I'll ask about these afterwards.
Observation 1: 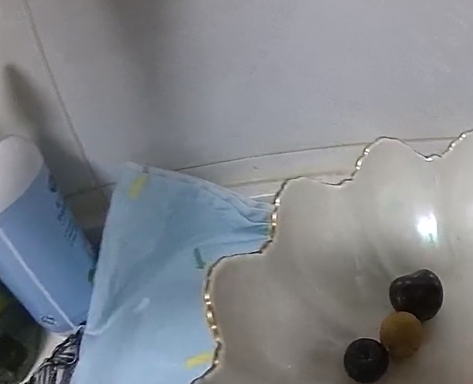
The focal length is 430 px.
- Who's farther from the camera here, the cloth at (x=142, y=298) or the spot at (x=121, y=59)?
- The cloth at (x=142, y=298).
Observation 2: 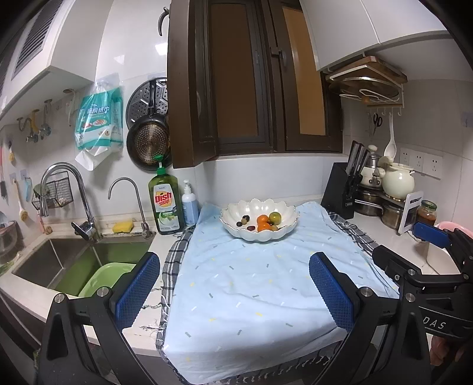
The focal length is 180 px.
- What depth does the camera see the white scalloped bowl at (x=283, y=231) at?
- 53.1 cm.
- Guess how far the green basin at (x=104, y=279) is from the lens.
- 58.2 cm.
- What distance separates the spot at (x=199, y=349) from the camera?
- 23.7 cm.
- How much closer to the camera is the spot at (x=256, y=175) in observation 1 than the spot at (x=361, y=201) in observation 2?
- 40.3 cm.
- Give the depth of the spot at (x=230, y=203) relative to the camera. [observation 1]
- 25.6 cm.
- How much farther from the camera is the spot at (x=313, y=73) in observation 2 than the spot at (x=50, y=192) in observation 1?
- 48.0 cm.
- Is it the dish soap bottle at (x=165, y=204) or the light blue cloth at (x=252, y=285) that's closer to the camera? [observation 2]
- The light blue cloth.
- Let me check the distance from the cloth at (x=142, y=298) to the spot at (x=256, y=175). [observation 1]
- 10.4 cm.
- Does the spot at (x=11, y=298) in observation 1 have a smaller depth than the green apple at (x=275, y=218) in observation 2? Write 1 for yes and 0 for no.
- 1
